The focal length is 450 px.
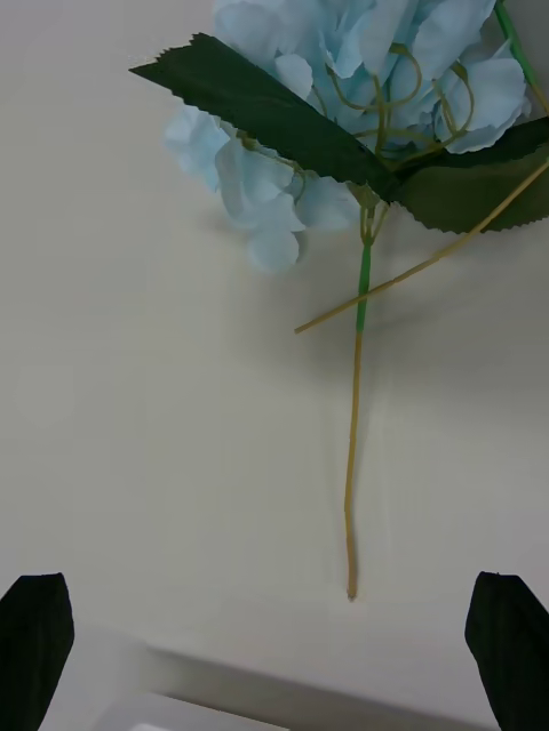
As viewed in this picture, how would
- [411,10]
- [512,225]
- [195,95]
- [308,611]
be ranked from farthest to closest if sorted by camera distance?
[308,611]
[512,225]
[411,10]
[195,95]

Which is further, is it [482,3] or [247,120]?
[482,3]

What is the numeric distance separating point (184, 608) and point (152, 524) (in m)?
0.057

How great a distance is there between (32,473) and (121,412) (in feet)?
0.264

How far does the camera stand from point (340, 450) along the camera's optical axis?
0.261 metres

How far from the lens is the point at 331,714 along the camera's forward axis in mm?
269

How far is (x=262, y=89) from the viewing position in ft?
0.506

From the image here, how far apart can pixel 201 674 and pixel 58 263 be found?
282mm

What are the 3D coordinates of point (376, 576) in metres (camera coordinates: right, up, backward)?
(0.061, -0.123, -0.260)

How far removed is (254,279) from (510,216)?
0.141 meters

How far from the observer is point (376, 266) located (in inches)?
9.92

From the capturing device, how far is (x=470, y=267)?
0.243 metres

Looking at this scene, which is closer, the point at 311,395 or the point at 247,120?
the point at 247,120

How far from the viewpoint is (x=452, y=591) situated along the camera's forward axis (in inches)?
9.94

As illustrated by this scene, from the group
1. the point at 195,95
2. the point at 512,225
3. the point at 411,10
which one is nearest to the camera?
the point at 195,95

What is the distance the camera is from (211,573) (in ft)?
0.919

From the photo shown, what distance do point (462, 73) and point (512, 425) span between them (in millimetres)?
173

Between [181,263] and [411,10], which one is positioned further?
[181,263]

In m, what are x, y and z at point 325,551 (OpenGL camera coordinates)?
(0.032, -0.110, -0.265)

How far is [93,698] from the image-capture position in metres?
0.300

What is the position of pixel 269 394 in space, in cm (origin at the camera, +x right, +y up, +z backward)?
(-0.2, -1.7, -26.8)

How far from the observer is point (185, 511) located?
0.281 metres

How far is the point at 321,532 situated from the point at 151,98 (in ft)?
0.930
